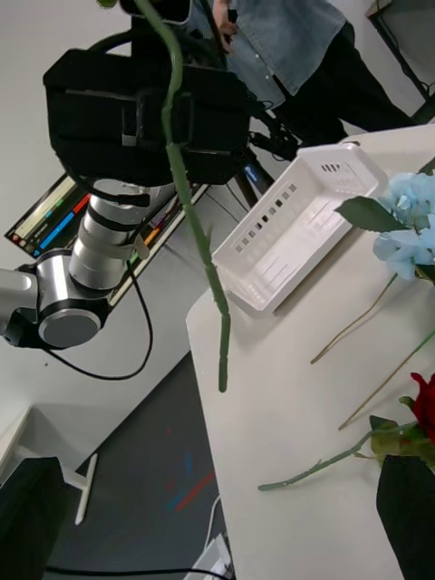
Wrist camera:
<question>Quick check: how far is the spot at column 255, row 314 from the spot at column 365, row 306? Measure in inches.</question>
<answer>roughly 8.5 inches</answer>
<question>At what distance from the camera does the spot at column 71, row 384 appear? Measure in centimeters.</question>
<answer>I'd estimate 272.2 centimeters.</answer>
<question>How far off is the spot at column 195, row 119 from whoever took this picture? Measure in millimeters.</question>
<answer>The depth is 206 millimeters.</answer>
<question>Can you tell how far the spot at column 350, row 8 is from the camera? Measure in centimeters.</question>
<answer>Maybe 202.4 centimeters.</answer>
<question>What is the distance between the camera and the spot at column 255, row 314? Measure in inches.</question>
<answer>Roughly 27.1 inches from the viewpoint.</answer>
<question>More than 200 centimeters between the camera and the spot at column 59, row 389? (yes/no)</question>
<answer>Yes.</answer>
